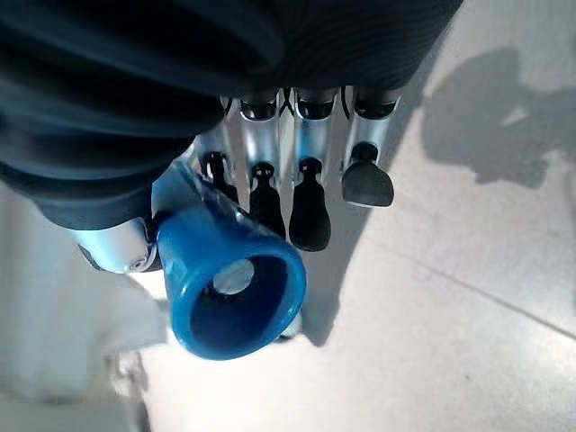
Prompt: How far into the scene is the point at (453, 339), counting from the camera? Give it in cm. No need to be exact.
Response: Approx. 43 centimeters.

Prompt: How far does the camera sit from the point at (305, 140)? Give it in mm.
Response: Approx. 150 millimeters.

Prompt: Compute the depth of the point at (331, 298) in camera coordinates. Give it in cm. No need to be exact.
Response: Approx. 61 centimeters.

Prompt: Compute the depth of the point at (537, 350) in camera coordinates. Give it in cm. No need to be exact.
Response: Approx. 36 centimeters.

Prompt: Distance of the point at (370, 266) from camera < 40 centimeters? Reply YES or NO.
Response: NO.

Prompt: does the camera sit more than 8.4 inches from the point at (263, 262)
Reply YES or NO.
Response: NO.

